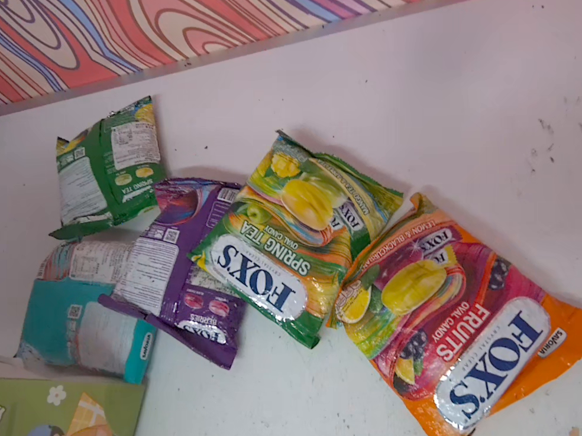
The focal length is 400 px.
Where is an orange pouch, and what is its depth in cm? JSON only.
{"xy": [464, 334], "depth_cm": 27.2}
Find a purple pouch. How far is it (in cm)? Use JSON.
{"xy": [164, 288], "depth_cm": 35.5}
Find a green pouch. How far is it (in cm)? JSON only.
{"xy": [109, 164], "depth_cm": 44.9}
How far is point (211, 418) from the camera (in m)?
0.35
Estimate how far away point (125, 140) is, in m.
0.46
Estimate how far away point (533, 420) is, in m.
0.28
